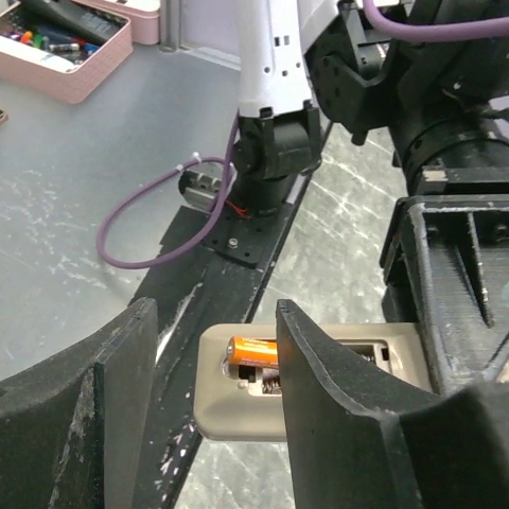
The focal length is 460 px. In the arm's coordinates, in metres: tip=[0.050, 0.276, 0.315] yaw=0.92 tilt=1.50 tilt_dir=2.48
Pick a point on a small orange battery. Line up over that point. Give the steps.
Small orange battery: at (250, 352)
Going straight down, the gripper lands at: (204, 365)
Error right in the picture ≈ 0.016 m
Error up in the picture ≈ 0.000 m
Picture right, in the arm's axes = (cos(yaw), sin(yaw)) = (cos(0.92), sin(0.92)) = (0.606, 0.796)
Picture up, in the arm's axes = (-sin(yaw), cos(yaw)) = (-0.796, 0.606)
Move = error right × picture right + error up × picture up = 0.016 × (0.606, 0.796) + 0.000 × (-0.796, 0.606) = (0.010, 0.013) m
Goal = tip + move = (0.050, 0.276) + (0.010, 0.013) = (0.060, 0.289) m
Distance to move = √(0.010² + 0.013²) = 0.016 m
Lined up to begin with (within 0.02 m)? 0.016 < 0.02, so yes
